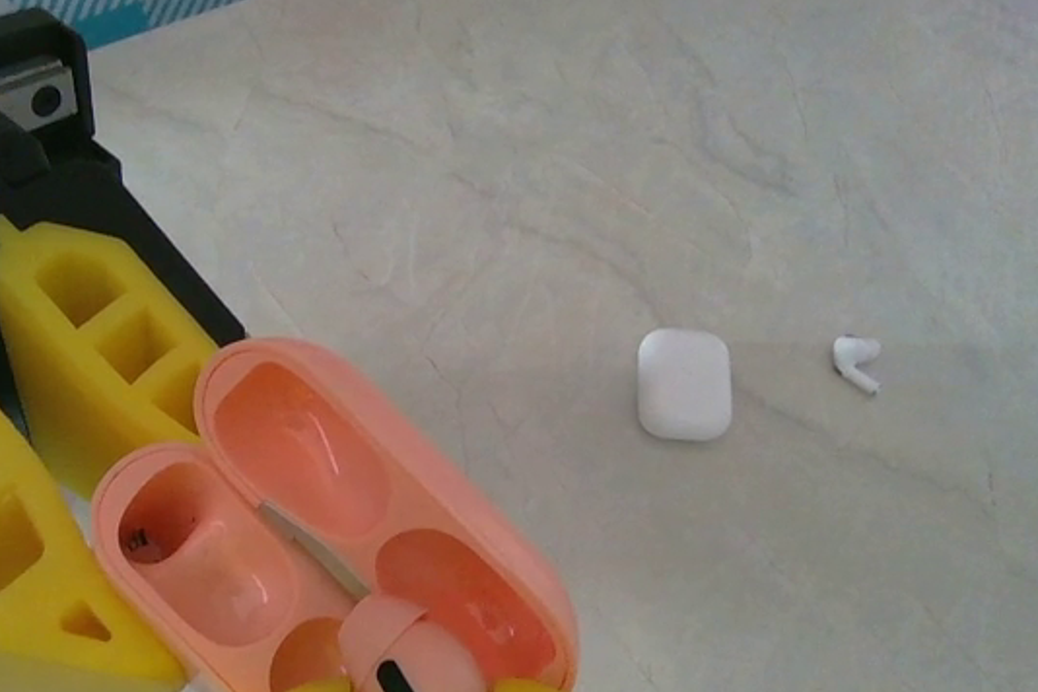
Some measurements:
[request] If the white earbud near (856, 362) were slid straight toward the salmon-pink earbud near (416, 679), would it move right or left across the image?
[reply] left
[request] If the robot visits the white earbud near (856, 362) first and then the salmon-pink earbud near (416, 679), which way does it travel between them, right or left?
[reply] left
[request] Would a sleeve tailored to the salmon-pink earbud near (416, 679) be too loose on the closed white case near (683, 381)?
[reply] no
[request] If a lid made to fit the salmon-pink earbud near (416, 679) were put over the closed white case near (683, 381), would it be too small?
[reply] yes
[request] For which would a laser rangefinder at the camera measure a shorter light flight time: the salmon-pink earbud near (416, 679) or the white earbud near (856, 362)?
[reply] the salmon-pink earbud
